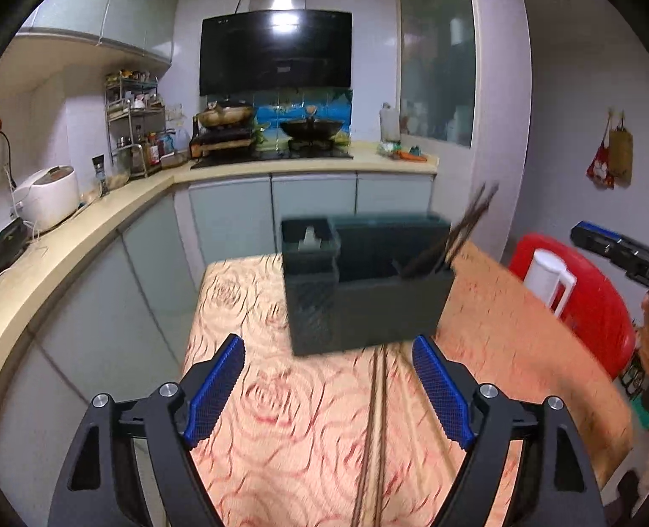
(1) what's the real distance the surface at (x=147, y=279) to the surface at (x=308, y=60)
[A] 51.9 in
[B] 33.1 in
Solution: A
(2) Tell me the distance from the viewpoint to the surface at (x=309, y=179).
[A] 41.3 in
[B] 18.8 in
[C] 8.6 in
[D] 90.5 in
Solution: A
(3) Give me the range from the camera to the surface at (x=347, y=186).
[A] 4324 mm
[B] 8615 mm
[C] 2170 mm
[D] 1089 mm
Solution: D
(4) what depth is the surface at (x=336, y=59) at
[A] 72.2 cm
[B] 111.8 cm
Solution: B
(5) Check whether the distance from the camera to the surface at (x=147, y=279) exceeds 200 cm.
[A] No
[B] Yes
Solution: A
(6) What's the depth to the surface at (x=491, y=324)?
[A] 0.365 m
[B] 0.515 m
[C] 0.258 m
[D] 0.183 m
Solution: A
